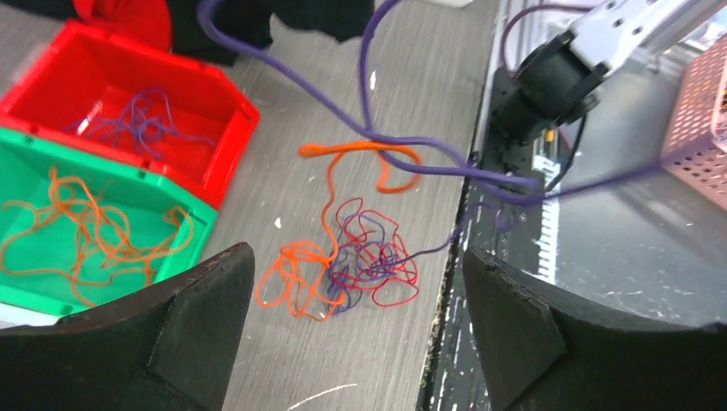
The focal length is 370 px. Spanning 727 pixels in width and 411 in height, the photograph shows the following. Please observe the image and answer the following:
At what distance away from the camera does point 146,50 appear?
34.5 cm

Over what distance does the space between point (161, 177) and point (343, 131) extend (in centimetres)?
21.8

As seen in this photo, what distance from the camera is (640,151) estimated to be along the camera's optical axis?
0.56m

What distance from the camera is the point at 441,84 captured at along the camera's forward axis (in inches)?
20.53

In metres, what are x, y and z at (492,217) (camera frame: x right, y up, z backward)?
(0.160, -0.012, -0.458)

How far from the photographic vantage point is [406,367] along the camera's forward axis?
37.2 centimetres

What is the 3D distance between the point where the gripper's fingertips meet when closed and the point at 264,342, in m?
0.25

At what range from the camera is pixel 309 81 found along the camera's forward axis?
470 millimetres

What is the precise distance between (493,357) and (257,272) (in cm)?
29.6

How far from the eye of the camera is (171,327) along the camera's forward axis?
0.09 m

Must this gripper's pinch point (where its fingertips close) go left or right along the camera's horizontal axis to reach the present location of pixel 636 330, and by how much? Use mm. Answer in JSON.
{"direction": "right", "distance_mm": 45}

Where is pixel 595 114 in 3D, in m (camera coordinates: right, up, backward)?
(0.360, 0.145, -0.569)

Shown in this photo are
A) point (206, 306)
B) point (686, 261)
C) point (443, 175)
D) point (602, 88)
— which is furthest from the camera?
point (602, 88)

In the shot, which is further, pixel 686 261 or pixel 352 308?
pixel 686 261

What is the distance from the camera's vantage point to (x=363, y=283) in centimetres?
39.2

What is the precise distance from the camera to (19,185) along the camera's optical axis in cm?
32.5

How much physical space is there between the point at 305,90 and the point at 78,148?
0.823 ft

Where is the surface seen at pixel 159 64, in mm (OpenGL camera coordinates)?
(-195, 138, -353)

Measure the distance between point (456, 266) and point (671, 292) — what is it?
0.30 meters

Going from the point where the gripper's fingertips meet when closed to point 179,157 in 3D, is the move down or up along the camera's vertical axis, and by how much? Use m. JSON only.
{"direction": "up", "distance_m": 0.071}

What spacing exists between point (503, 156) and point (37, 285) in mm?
516

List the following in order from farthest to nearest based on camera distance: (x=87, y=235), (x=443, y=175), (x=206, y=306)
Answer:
(x=443, y=175) > (x=87, y=235) > (x=206, y=306)

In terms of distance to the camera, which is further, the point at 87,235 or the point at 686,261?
the point at 686,261

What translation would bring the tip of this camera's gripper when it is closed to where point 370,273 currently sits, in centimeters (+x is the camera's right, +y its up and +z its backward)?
(1.1, -5.3, -24.8)

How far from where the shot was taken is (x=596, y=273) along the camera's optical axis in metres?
0.46

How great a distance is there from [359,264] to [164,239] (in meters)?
0.20

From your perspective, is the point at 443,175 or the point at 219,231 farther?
the point at 443,175
